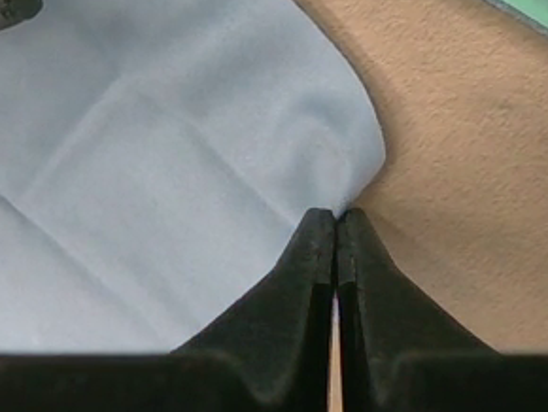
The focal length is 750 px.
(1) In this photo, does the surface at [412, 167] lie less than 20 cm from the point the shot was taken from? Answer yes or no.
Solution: yes
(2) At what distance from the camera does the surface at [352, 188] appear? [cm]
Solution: roughly 15 cm
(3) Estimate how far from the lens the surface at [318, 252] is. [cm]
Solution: roughly 12 cm
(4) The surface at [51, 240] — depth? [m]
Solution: roughly 0.18 m
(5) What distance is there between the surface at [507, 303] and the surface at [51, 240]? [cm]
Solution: roughly 11 cm
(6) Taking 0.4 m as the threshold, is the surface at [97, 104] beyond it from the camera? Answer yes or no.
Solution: no
